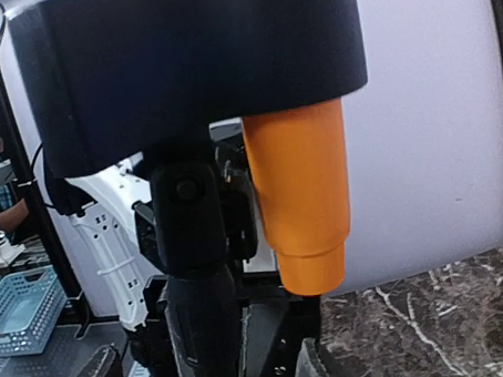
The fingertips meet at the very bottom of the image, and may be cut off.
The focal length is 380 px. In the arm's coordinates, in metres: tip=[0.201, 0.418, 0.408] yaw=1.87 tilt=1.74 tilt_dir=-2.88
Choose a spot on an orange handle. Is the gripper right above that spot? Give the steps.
Orange handle: pixel (294, 145)
Where the gripper would land: below the picture
Offset right in the picture ≈ 0.033 m
Offset up in the picture ≈ 0.014 m
Picture right, in the arm's axes = (cos(yaw), sin(yaw)) = (cos(1.87), sin(1.87)) = (-0.295, 0.956)
Picture up, in the arm's axes = (-sin(yaw), cos(yaw)) = (-0.956, -0.295)
Move = offset right × picture right + offset up × picture up = 0.033 × (-0.295, 0.956) + 0.014 × (-0.956, -0.295) = (-0.023, 0.027) m
New position = tip + move = (0.201, 0.418) + (-0.023, 0.027) = (0.178, 0.445) m
Distance to move = √((-0.023)² + 0.027²) = 0.035 m
Lined up (within 0.02 m)? 0.035 ≥ 0.02, so no
